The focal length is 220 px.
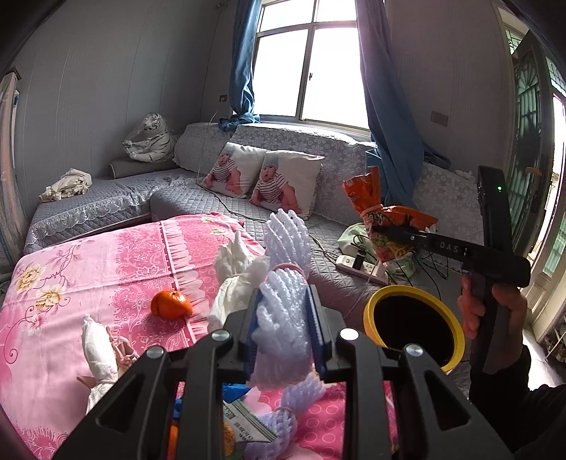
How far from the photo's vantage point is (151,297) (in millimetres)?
333

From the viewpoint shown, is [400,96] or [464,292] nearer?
[464,292]

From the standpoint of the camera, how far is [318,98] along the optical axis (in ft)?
5.25

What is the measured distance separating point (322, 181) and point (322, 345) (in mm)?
1240

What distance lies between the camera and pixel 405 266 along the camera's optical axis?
76.8 centimetres

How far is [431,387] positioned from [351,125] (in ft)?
6.14

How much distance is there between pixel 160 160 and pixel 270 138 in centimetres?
121.5

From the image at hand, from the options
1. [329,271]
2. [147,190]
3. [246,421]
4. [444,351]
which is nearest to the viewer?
[246,421]

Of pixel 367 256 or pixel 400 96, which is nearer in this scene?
pixel 367 256

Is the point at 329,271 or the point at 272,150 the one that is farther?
the point at 272,150

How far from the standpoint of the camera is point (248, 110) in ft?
5.56

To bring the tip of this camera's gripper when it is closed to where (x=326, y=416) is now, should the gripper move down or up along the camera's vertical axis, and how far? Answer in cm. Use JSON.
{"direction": "down", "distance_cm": 17.2}

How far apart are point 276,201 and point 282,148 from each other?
453 mm

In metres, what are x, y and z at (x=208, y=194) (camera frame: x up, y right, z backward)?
(0.299, -0.481, -1.318)

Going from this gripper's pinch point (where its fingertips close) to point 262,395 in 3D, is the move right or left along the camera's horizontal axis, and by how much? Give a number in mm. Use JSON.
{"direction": "left", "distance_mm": 25}

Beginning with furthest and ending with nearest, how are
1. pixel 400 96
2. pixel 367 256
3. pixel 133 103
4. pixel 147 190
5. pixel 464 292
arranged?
pixel 133 103, pixel 147 190, pixel 400 96, pixel 367 256, pixel 464 292

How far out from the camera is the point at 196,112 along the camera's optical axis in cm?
218.2

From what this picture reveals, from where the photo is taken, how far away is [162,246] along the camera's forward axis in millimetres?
467

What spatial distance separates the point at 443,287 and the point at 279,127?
1425 millimetres

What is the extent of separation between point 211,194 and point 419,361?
1394 mm

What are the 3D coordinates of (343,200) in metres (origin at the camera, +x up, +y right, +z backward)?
(0.228, 0.340, -1.178)

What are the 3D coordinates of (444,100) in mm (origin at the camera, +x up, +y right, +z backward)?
(935, 1076, -916)

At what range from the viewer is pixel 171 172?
175.6 cm

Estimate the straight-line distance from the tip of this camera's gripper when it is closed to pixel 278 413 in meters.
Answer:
0.15

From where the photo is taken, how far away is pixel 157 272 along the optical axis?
0.39 meters

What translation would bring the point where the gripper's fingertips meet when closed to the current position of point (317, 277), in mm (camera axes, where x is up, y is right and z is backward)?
(-86, 110, -565)

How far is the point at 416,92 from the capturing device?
3.308 ft
